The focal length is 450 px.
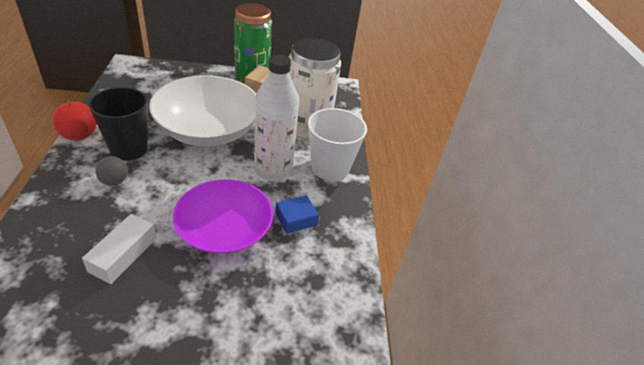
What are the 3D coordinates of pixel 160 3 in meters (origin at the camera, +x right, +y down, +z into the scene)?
(-0.391, -0.433, 1.097)

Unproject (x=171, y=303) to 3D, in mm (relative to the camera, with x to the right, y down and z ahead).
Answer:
(-180, 144, 541)

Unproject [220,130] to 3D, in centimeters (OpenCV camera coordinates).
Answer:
(-17.6, -9.0, 78.6)

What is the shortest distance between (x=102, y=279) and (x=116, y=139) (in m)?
0.221

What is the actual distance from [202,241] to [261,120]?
0.611 ft

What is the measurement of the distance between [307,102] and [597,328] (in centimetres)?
50.7

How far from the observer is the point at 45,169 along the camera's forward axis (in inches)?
26.57

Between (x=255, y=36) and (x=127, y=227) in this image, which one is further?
(x=255, y=36)

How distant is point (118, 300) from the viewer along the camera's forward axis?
53.6 centimetres

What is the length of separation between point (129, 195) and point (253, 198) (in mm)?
180

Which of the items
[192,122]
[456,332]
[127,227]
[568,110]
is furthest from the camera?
[456,332]

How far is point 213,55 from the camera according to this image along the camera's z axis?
119.1cm

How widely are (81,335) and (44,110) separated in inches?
78.62

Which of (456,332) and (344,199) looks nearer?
(344,199)

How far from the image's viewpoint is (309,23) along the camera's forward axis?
113.2 centimetres

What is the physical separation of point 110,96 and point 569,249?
2.282 ft

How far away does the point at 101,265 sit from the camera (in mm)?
535

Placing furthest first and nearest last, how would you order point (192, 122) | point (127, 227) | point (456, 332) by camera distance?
1. point (456, 332)
2. point (192, 122)
3. point (127, 227)

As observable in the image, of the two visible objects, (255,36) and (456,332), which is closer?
(255,36)

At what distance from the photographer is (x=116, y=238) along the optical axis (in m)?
0.566

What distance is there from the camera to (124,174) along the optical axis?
0.656 metres

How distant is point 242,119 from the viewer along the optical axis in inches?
31.52

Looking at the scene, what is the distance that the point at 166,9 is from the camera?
1.108 metres
